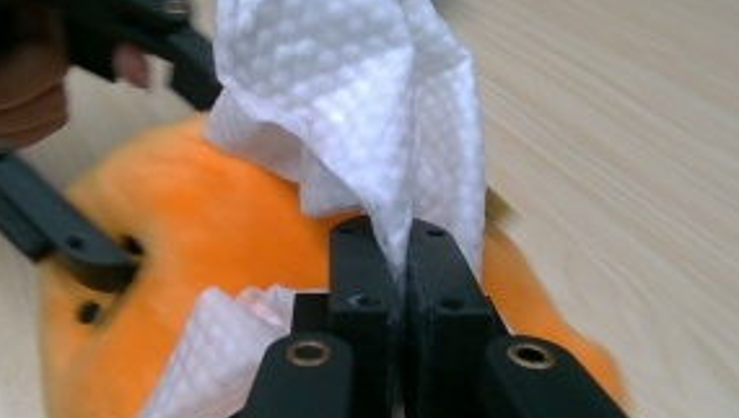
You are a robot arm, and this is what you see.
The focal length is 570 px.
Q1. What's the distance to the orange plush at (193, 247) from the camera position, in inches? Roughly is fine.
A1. Approximately 4 in.

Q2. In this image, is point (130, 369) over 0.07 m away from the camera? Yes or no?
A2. Yes

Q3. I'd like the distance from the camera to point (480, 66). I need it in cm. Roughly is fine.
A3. About 34 cm.

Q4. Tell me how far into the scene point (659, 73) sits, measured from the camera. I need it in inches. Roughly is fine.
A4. The camera is 13 in from point (659, 73).

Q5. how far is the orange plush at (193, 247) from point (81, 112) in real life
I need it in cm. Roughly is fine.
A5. ~24 cm

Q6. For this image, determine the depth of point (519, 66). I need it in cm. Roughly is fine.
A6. Looks like 34 cm.

